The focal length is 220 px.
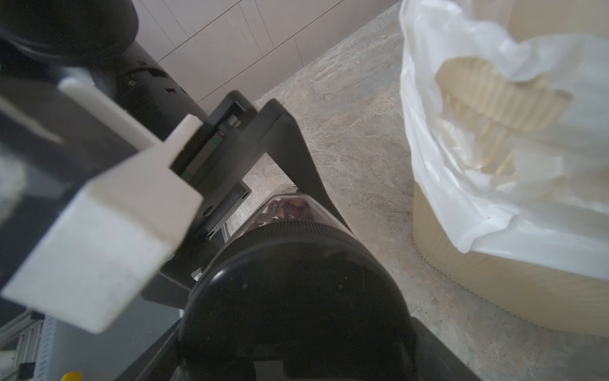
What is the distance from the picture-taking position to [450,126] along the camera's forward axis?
9.9cm

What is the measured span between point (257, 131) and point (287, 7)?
599mm

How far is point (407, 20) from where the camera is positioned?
0.10 meters

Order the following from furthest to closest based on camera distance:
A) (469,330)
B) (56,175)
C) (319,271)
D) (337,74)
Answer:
(337,74), (469,330), (319,271), (56,175)

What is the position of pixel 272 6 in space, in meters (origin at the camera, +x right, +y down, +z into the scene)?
(-0.080, -0.415, 0.556)

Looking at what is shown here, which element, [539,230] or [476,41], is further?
[539,230]

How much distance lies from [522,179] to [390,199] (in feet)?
1.01

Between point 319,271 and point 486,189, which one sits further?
point 486,189

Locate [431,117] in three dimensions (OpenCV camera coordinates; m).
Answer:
(0.056, -0.030, 0.103)

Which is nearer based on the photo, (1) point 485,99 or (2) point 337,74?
(1) point 485,99

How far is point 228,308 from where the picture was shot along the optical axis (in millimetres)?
70

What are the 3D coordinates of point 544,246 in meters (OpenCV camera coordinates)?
(0.101, 0.022, 0.098)

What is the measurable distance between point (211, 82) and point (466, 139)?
66.4cm

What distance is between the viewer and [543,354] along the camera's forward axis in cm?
25.0

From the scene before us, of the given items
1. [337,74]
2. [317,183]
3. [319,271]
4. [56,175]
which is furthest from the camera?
[337,74]

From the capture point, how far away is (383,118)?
46.8 cm

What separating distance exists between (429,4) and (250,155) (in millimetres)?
97

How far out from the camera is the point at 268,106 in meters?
0.12

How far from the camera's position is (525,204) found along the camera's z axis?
9.1cm

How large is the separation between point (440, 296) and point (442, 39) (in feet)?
1.03

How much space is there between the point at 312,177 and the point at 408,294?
27.4 cm

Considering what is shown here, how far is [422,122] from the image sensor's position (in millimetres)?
114

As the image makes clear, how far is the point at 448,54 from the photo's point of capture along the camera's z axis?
3.07 inches
